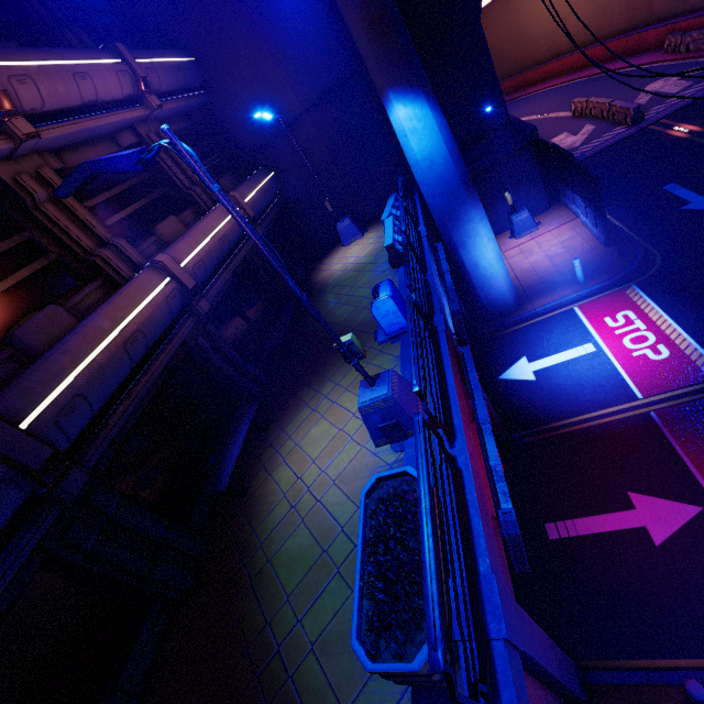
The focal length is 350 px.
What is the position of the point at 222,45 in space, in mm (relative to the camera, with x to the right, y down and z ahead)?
(-4897, -11606, 13336)

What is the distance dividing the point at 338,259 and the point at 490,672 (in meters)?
14.7

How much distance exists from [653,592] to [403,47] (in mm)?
15322

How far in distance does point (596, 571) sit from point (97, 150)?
15.7 meters

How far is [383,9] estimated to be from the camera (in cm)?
1072

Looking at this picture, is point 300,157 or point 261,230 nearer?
point 261,230

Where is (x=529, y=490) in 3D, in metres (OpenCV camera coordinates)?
(4.59, 3.57, 9.09)

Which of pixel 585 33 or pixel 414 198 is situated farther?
pixel 585 33

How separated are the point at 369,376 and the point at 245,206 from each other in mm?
9319

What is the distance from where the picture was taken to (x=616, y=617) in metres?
6.69

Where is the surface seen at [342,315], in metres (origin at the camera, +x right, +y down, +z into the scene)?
(-0.31, -1.23, 11.73)

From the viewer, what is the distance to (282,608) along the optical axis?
5.59 m

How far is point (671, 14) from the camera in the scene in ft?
73.4

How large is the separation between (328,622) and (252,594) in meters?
1.75

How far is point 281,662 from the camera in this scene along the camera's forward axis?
5.02 m

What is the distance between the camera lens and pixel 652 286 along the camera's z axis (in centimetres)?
1127

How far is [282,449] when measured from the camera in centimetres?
847

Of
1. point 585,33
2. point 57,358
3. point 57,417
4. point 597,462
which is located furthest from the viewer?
point 585,33

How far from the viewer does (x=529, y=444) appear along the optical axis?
991cm

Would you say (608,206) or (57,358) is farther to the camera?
(608,206)

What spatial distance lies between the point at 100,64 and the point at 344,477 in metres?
12.0

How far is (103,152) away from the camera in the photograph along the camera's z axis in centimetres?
959

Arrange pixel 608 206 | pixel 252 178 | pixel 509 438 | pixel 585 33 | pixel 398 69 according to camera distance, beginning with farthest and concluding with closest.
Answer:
1. pixel 585 33
2. pixel 608 206
3. pixel 252 178
4. pixel 398 69
5. pixel 509 438
